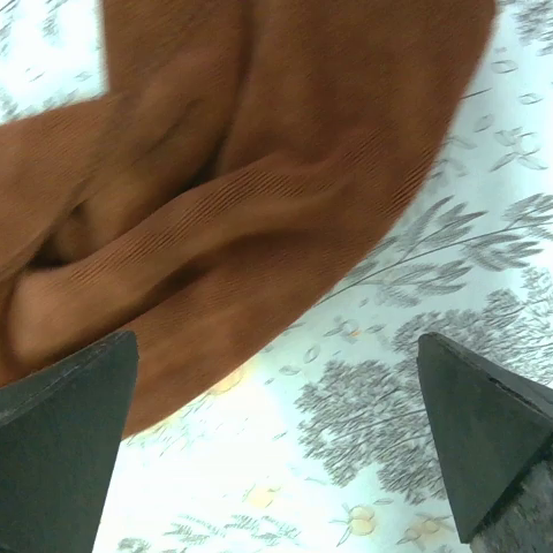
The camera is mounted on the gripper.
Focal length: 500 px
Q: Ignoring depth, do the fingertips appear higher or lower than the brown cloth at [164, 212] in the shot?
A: Lower
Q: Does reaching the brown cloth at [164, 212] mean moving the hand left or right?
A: Left
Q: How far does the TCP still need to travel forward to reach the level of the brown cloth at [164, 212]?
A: ~5.6 cm
